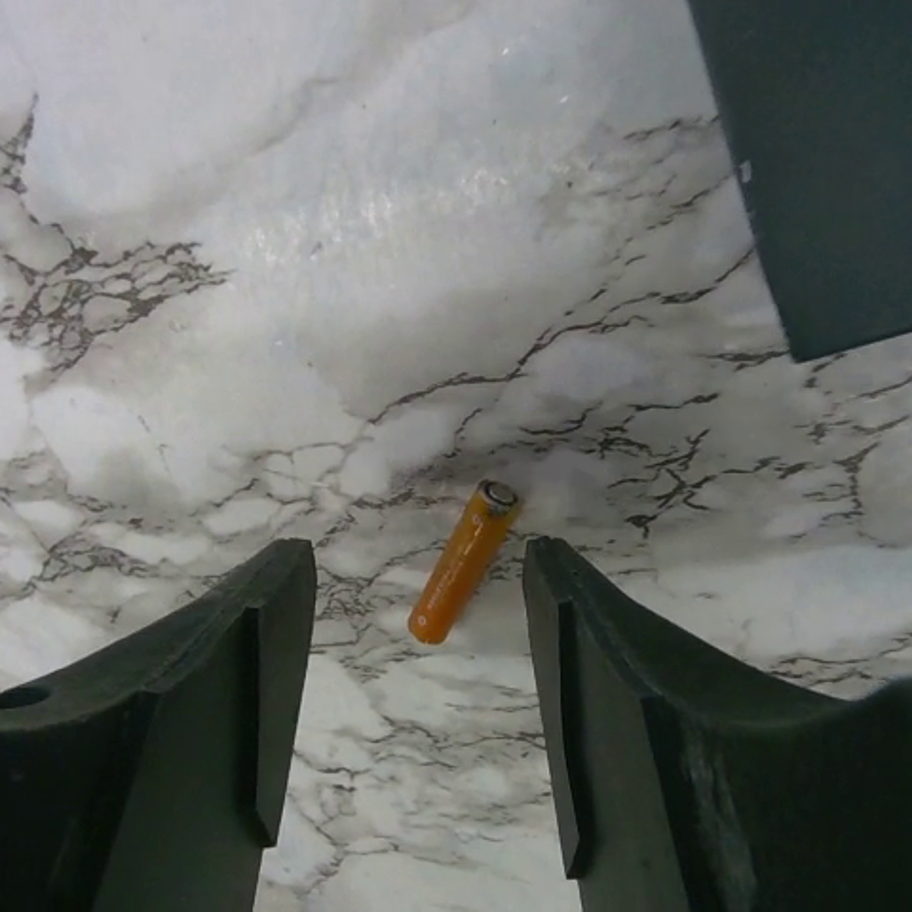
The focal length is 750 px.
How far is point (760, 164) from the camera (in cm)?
8.9
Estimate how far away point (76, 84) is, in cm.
16.1
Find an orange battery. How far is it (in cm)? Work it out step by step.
Pixel: (464, 559)
Edges: (443, 553), (485, 575)
Apparent size = √((485 - 443)² + (575 - 553)²) = 47 px
Real size ≈ 1.1 cm
Distance from the camera = focal length · real size / apparent size = 750 · 1.1 / 47 = 17.6 cm
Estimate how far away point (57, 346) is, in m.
0.19
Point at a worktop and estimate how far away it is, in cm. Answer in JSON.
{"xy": [122, 285], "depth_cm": 17.6}
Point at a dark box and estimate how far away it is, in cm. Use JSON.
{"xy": [901, 152], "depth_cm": 8.4}
